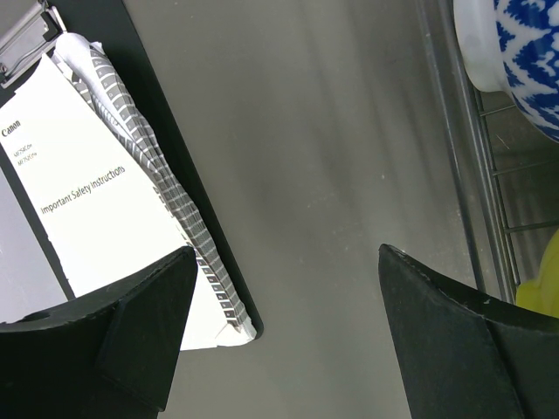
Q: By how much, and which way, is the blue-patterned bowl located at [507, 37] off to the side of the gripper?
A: right 60mm
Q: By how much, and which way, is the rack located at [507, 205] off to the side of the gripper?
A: right 122mm
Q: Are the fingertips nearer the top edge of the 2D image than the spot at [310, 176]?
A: no
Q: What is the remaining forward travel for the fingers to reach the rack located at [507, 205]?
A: 42mm
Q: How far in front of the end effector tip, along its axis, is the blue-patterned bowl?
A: 14mm
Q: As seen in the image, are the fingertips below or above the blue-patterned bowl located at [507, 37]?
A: below
